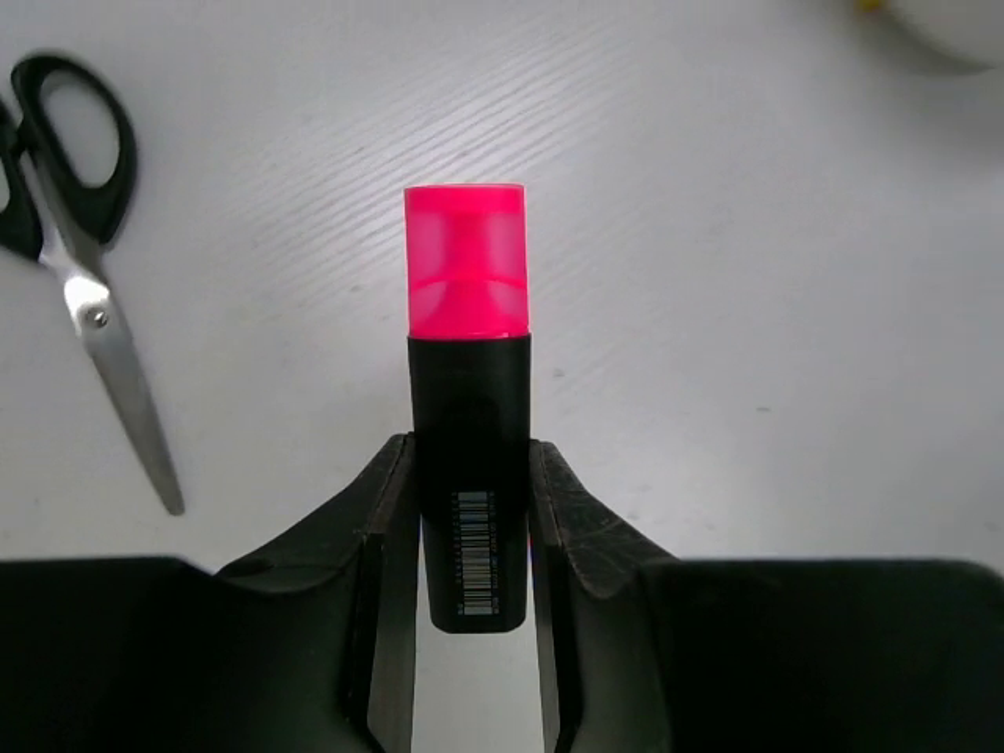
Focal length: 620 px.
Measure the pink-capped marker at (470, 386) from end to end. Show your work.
Physical span ≈ 10.2 cm
Edges: (464, 186), (478, 631)
Span in pixels = √((478 − 464)² + (631 − 186)²) = 445 px
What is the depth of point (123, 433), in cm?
21.0
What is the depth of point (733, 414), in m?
0.249
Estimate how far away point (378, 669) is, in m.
0.081
